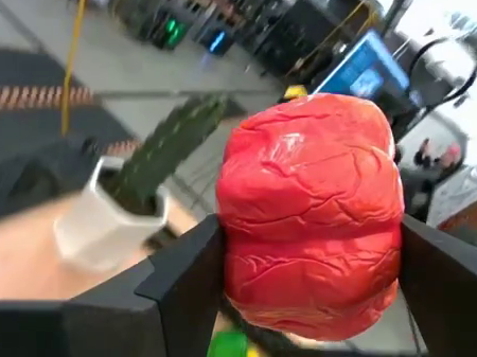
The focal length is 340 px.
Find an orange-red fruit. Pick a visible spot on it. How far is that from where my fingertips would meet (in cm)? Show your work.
Where the fingertips would meet: at (308, 229), depth ≈ 11.0 cm
Orange-red fruit: at (311, 219), depth ≈ 8.7 cm
Forward = object depth - fingertip depth = 8.7 - 11.0 = -2.3 cm
Right of the fingertips ≈ -0.1 cm
Down from the fingertips ≈ -0.6 cm
Straight-line distance = √(forward² + right² + down²) = √((-2.3)² + (-0.1)² + (-0.6)²) = 2.4 cm
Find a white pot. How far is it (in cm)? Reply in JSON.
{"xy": [130, 193], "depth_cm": 52.3}
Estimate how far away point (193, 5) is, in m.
4.597
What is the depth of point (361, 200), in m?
0.087
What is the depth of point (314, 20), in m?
5.031
